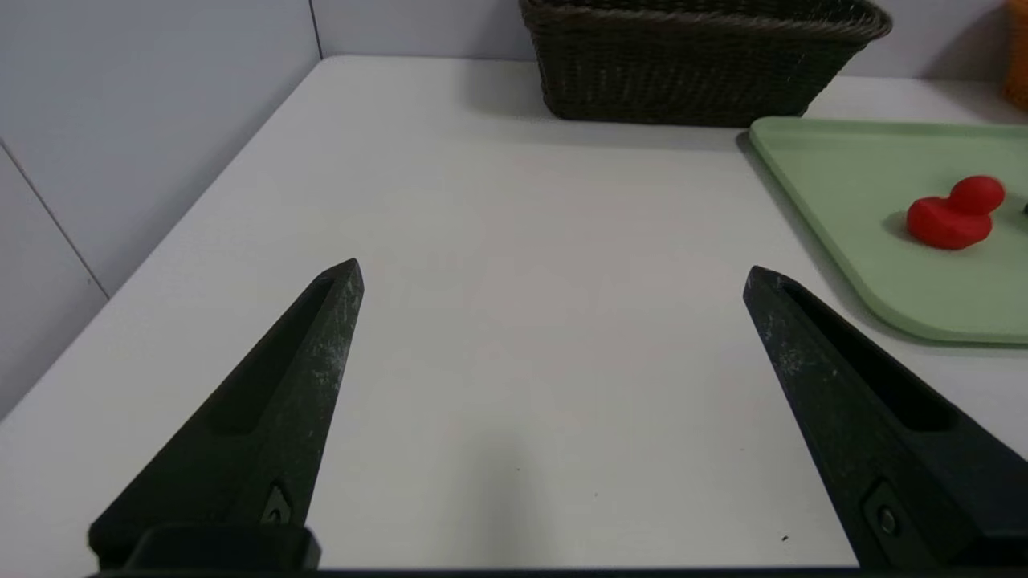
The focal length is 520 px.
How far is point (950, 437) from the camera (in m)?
0.073
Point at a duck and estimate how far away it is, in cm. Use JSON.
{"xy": [954, 215], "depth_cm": 33.0}
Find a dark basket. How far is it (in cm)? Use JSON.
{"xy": [699, 69], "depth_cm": 42.1}
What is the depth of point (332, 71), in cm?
55.1
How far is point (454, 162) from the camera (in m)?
0.411
